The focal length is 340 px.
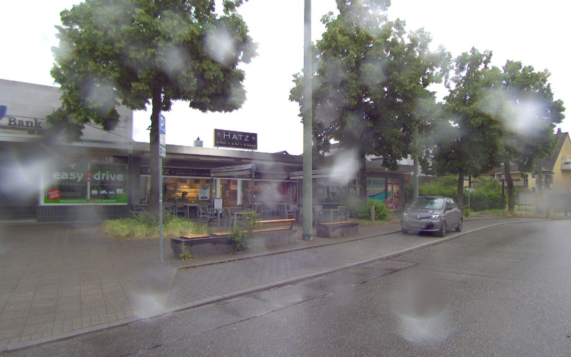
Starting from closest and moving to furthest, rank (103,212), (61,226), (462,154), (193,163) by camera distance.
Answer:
1. (61,226)
2. (103,212)
3. (193,163)
4. (462,154)

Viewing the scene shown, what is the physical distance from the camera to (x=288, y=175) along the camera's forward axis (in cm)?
2003

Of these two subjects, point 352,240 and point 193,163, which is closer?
point 352,240

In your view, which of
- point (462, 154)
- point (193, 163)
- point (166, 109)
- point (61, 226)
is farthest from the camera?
point (462, 154)

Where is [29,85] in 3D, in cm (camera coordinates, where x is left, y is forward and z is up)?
(1195, 1610, 415)

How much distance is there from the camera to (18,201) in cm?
1723

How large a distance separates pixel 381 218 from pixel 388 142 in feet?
13.7

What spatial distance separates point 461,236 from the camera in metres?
12.7

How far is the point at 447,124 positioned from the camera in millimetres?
23083

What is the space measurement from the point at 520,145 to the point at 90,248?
31.2 metres

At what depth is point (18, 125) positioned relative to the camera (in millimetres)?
15173

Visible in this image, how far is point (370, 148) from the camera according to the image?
63.7 ft

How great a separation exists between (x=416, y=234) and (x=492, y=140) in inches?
553

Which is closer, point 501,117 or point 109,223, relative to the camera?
point 109,223

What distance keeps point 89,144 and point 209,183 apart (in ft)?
19.3

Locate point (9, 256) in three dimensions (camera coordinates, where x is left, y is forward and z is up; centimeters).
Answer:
(634, 783, -172)

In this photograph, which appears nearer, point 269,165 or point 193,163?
point 193,163

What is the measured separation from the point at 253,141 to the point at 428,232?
11729 millimetres

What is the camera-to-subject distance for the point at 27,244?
935 centimetres

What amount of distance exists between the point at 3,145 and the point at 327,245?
15.6 m

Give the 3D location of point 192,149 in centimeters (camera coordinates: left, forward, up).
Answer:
(514, 1893, 153)

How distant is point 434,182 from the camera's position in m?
34.3

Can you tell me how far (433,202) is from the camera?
14301mm
